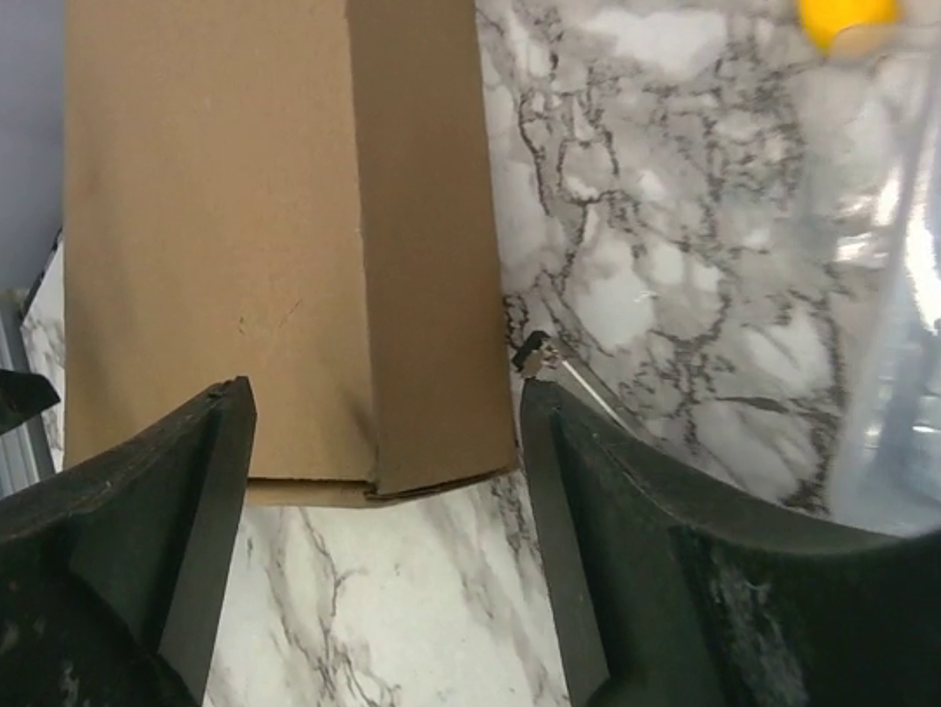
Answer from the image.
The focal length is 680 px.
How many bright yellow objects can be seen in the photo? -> There is one bright yellow object.
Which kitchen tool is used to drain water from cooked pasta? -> A colander
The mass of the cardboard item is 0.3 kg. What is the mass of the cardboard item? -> Its mass is 0.3 kg.
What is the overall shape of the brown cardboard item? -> It is a rectangular box shape.
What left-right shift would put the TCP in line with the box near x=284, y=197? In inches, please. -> It's 1.1 inches to the left.
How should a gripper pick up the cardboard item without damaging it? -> Squeeze gently to avoid crushing it
